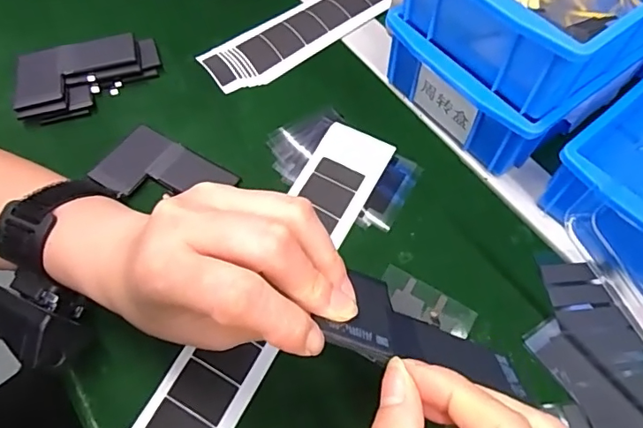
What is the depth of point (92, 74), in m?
0.393
